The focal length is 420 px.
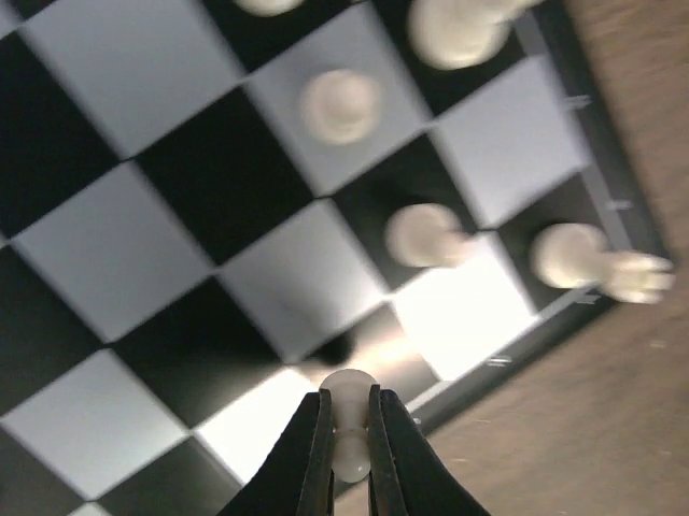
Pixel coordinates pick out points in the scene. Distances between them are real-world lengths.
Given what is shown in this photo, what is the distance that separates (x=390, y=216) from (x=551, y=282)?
0.049m

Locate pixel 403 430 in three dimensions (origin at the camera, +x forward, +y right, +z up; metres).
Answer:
(0.072, 0.009, -0.029)

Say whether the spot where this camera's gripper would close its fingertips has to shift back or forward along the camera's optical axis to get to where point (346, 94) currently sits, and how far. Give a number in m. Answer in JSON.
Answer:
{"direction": "back", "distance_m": 0.018}

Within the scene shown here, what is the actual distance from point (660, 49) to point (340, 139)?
4.19 inches

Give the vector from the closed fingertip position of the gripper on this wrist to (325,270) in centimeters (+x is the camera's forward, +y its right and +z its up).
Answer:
(1.2, -0.6, 3.2)

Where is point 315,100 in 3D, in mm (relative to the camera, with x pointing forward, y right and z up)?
(93, -7, 36)

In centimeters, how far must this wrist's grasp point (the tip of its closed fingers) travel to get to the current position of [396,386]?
2.7

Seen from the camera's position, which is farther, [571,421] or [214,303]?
[571,421]

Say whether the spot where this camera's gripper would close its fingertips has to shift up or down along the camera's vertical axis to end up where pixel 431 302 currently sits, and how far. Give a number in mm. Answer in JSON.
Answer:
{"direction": "up", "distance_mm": 24}

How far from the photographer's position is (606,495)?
0.539 ft

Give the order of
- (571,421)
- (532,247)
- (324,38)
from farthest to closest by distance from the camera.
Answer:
1. (571,421)
2. (532,247)
3. (324,38)

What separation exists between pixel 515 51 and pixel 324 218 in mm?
62

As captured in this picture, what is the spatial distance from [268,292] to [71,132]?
0.184ft

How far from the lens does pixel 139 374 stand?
10.6 cm

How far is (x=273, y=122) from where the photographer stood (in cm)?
9.7

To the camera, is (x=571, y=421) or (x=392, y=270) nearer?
(x=392, y=270)

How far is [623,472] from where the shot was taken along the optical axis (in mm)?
163

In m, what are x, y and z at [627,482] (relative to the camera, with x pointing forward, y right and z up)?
(0.164, 0.110, -0.087)

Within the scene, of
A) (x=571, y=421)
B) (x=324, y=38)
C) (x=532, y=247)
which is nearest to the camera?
(x=324, y=38)

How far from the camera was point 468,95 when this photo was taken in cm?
10.3

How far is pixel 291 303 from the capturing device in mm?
108

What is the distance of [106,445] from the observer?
10.9cm

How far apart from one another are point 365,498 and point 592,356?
94 millimetres

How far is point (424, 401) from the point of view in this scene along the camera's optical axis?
12.2cm

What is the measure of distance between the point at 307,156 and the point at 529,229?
6.3cm

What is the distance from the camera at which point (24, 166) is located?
0.297ft
